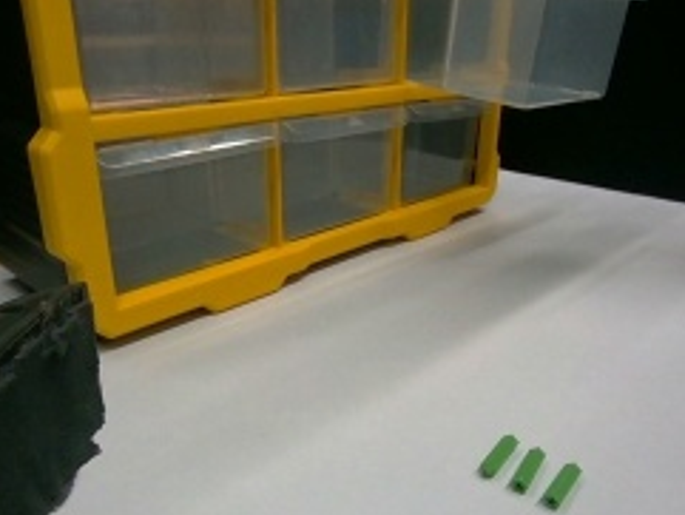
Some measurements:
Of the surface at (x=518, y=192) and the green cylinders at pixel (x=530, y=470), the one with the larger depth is the surface at (x=518, y=192).
